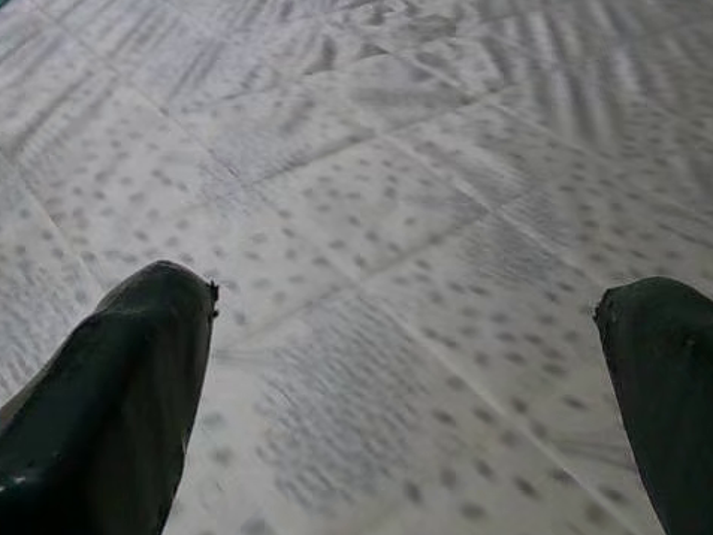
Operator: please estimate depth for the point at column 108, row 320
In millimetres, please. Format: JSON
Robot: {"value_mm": 75}
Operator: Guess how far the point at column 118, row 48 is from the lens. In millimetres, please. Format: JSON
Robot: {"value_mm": 486}
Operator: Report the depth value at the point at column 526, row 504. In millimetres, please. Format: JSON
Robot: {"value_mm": 225}
